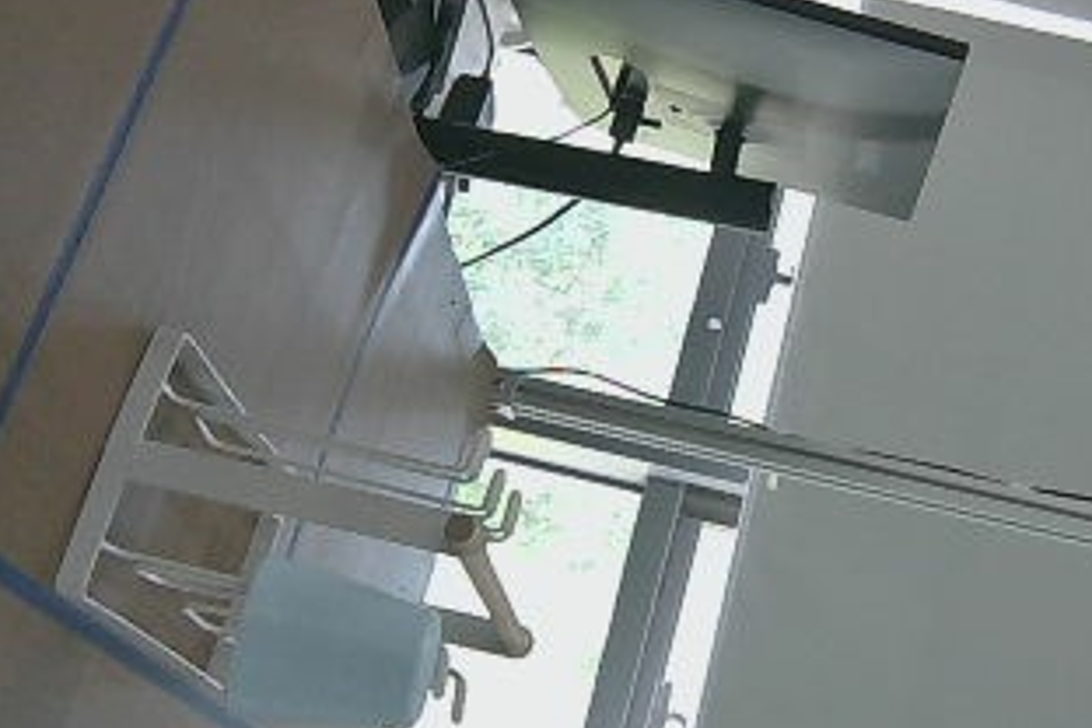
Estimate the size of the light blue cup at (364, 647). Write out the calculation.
Real size ≈ 9.8 cm
Endpoints: (231, 636), (444, 655)
Size in pixels = √((444 - 231)² + (655 - 636)²) = 214 px
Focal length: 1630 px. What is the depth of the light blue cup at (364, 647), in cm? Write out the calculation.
Distance = focal length × real size / size in pixels = 1630 × 9.8 / 214 = 74.6 cm
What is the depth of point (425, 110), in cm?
131.2
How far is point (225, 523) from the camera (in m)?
0.910
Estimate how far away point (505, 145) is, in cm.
128.4
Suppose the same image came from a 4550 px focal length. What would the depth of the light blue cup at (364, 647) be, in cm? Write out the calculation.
Distance = focal length × real size / size in pixels = 4550 × 9.8 / 214 = 208.4 cm
